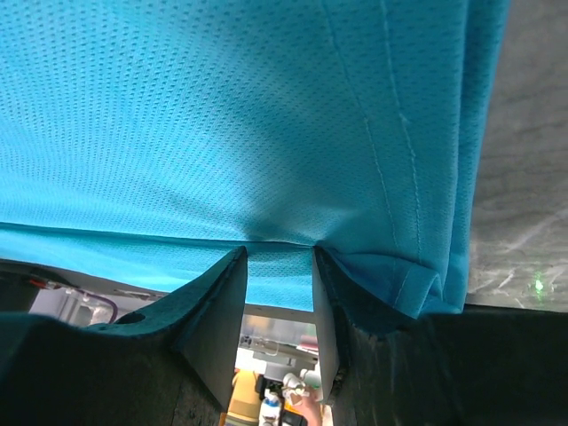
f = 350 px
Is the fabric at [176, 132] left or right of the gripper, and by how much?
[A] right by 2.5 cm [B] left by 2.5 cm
[B] left by 2.5 cm

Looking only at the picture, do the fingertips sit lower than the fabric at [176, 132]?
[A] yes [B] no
[A] yes

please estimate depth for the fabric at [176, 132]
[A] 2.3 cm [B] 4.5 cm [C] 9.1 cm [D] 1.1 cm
[C] 9.1 cm

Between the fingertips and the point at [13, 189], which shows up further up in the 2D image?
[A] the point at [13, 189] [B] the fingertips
[A] the point at [13, 189]

